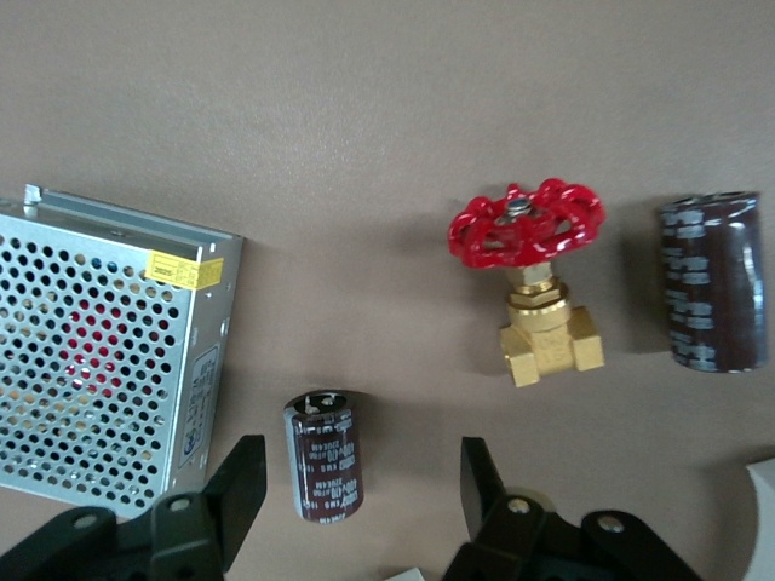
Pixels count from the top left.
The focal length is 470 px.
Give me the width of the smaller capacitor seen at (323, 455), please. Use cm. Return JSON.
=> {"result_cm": 2.8}
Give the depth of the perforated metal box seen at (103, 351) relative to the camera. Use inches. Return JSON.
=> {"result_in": 6.9}
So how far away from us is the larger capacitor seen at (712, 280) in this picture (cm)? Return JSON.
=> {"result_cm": 16.4}
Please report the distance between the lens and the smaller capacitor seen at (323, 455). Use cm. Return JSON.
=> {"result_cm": 18.5}
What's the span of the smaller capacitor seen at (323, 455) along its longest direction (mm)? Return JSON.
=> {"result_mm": 53}
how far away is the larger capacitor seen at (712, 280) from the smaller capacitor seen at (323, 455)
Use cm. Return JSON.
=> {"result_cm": 15.7}
